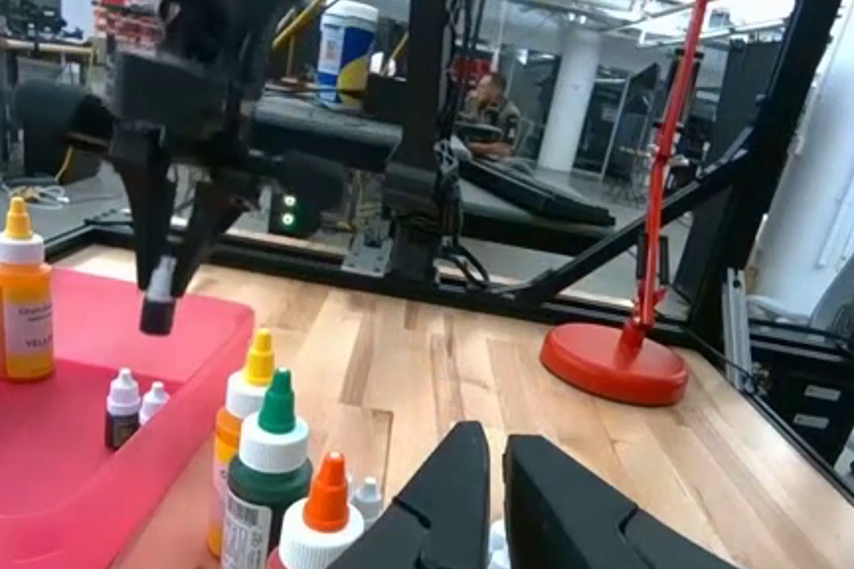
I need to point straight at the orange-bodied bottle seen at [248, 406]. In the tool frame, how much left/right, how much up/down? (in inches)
It's 4 inches left and 3 inches down in the gripper's frame.
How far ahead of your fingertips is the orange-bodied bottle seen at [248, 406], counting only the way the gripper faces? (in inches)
Approx. 6 inches.
